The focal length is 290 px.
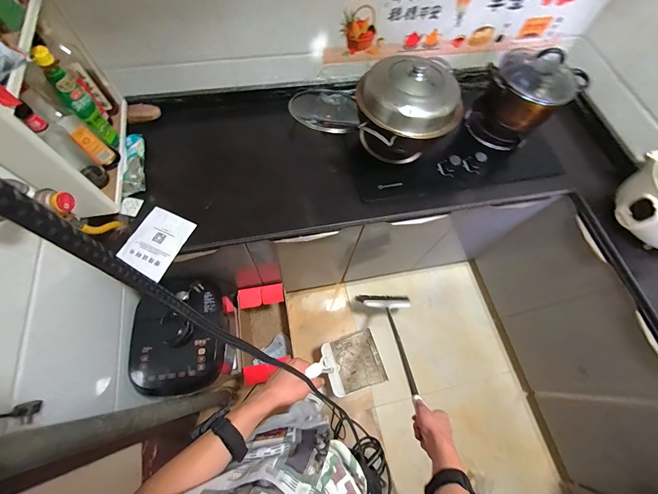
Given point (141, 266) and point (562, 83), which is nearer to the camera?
point (141, 266)

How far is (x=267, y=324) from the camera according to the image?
1418mm

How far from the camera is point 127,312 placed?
86.7 centimetres

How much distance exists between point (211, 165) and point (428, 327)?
1.262 metres

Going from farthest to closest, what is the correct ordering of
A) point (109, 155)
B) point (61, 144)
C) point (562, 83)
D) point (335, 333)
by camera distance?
point (335, 333) > point (562, 83) > point (109, 155) > point (61, 144)

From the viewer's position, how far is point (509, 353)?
144.2cm

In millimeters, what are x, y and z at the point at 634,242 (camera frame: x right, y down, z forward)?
(968, -15, 919)

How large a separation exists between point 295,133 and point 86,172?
0.634 metres

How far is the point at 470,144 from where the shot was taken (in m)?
1.101

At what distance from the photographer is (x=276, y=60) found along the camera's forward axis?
940 mm

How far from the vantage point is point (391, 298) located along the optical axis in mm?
1389

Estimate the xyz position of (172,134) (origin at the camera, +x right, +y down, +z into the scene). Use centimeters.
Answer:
(-55.0, -39.8, 102.6)

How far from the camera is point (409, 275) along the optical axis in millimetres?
1584

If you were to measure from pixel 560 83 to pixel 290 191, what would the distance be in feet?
3.043

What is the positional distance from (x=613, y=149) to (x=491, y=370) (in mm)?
1090

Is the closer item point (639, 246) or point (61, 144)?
point (61, 144)

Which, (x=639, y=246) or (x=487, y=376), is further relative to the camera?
(x=487, y=376)

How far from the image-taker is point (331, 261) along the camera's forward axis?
1.474 metres

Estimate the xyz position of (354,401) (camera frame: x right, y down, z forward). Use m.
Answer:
(0.115, 0.704, 1.328)

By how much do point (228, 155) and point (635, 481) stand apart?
189.0cm

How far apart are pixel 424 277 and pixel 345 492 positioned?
1.237 m

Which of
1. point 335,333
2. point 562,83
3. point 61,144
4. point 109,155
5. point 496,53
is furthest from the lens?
point 335,333

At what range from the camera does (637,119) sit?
97.0 centimetres
